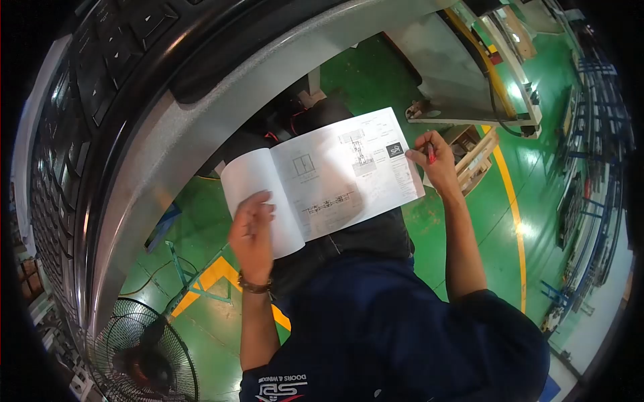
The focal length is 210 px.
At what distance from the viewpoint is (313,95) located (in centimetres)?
89.2

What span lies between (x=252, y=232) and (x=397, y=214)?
0.323 meters

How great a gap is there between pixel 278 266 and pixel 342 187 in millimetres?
230

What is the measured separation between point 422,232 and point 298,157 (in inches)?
43.70

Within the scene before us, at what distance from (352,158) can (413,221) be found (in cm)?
99.9

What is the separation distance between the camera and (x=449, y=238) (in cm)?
36.8

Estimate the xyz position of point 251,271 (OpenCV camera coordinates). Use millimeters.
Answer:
(-122, 109, 302)

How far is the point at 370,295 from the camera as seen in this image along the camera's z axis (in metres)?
0.283

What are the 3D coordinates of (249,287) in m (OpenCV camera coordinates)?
(-0.133, 0.145, 0.316)

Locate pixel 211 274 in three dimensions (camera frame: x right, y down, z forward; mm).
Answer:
(-809, 500, 1219)

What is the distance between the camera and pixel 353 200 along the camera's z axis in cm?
42.4

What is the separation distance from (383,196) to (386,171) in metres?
0.052

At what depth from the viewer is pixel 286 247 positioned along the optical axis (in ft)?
1.259

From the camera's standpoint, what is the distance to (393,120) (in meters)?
0.415

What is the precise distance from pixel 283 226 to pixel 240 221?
104mm

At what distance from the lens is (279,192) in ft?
1.307

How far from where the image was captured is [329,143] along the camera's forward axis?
1.341 feet

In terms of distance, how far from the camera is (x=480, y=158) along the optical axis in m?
0.991
